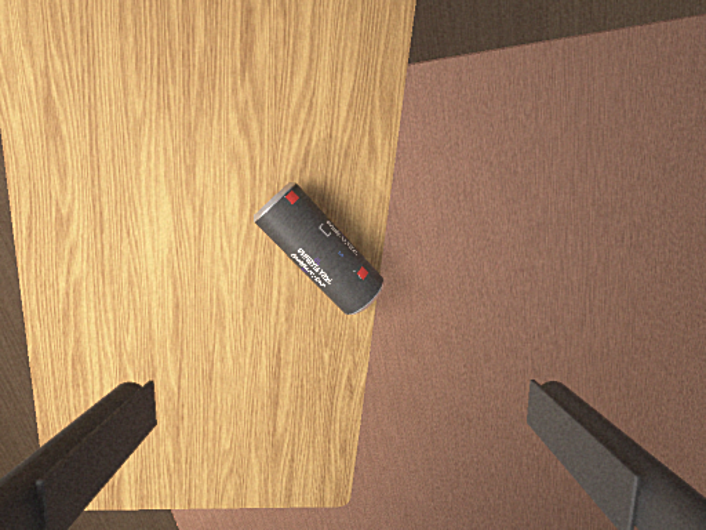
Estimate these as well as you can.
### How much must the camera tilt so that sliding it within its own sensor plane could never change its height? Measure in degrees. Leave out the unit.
17

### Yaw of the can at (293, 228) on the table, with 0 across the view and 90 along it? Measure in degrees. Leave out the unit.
49

